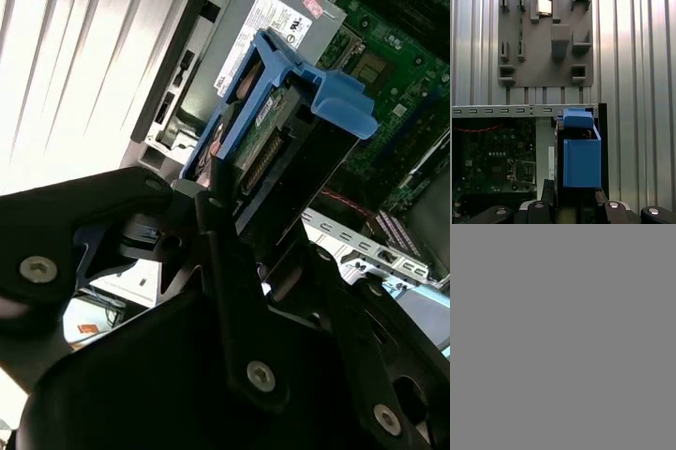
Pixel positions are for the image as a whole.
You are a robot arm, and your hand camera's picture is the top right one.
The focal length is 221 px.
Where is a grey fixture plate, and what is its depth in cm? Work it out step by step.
Location: (545, 40)
Edge pixels: (498, 37), (592, 36)
Size in pixels = √((592 - 498)² + (37 - 36)²) = 94 px
Actual size ≈ 20.2 cm
Depth = focal length · actual size / size in pixels = 221 · 20.2 / 94 = 47.5 cm
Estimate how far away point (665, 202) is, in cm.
47.1
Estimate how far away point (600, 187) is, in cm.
11.9
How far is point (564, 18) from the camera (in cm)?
48.2
